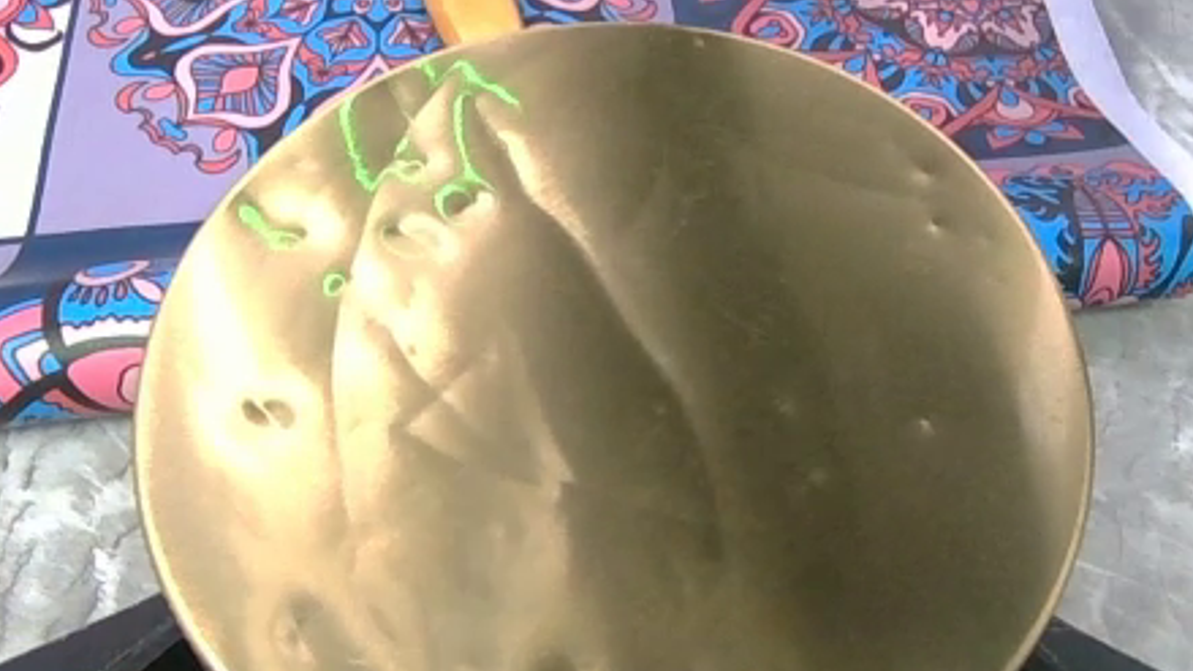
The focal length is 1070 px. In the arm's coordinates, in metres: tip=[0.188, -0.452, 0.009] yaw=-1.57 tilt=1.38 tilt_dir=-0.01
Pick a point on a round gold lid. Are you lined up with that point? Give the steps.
Round gold lid: pixel (618, 452)
Where the gripper would land if it went straight down: (625, 557)
Error right in the picture: about 0.000 m
Error up in the picture: about -0.017 m (measured parallel to the ground, though from here the point appears above the landing spot)
Picture right, in the arm's axes = (cos(yaw), sin(yaw)) = (cos(-1.57), sin(-1.57)) = (0.001, -1.000)
Picture up, in the arm's axes = (-sin(yaw), cos(yaw)) = (1.000, 0.001)
Move = error right * picture right + error up * picture up = 0.000 * (0.001, -1.000) + (-0.017) * (1.000, 0.001) = (-0.017, 0.000) m
Target = tip + move = (0.188, -0.452) + (-0.017, 0.000) = (0.171, -0.452) m
Length of the move = sqrt((-0.017)^2 + 0.000^2) = 0.017 m
Lined up (within 0.02 m)? 0.017 < 0.02, so yes
